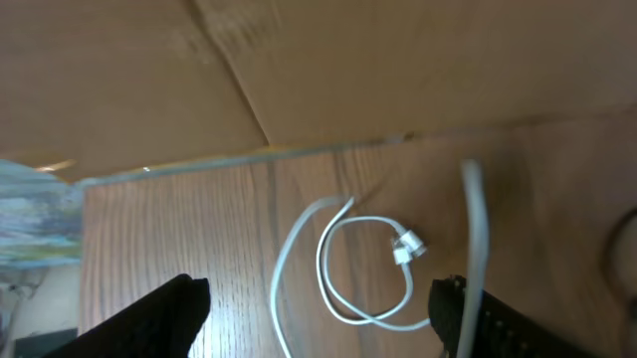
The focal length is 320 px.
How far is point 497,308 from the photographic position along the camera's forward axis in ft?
0.226

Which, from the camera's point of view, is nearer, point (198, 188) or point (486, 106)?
point (486, 106)

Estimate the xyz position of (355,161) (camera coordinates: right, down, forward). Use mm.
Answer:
(36, -19, 333)

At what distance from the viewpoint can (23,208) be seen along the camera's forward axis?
0.424m

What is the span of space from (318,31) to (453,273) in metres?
0.247

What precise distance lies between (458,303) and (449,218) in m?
0.250

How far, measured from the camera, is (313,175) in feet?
1.082

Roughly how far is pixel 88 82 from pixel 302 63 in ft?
0.406

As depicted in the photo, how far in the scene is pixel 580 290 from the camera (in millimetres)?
297

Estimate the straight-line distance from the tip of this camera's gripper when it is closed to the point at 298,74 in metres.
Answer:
0.152

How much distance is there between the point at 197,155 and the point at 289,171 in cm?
9.0

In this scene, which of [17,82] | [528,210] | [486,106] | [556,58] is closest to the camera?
[17,82]

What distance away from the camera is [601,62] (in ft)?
0.799

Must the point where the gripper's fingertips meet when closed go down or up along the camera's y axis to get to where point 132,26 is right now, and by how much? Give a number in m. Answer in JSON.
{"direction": "up", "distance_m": 0.106}

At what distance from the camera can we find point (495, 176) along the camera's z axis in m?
0.326

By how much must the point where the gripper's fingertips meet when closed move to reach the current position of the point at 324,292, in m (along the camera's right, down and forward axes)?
(0.005, 0.071, 0.205)

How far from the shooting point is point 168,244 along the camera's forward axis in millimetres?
315

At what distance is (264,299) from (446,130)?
24.9cm

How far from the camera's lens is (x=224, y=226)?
31.9 centimetres

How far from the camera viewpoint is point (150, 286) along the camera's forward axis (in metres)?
0.306

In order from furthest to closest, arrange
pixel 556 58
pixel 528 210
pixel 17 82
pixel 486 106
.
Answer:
pixel 528 210 > pixel 486 106 > pixel 556 58 > pixel 17 82

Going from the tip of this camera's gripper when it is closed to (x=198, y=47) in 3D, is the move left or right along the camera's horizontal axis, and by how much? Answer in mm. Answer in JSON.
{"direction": "left", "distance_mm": 64}

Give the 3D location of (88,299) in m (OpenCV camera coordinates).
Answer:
(-0.221, 0.114, 0.304)

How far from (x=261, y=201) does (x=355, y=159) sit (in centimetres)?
10.5

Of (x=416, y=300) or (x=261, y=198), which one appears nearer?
(x=416, y=300)

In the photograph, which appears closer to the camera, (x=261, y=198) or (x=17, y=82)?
(x=17, y=82)

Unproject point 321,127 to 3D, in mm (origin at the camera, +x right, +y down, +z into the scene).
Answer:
(1, -47, 292)
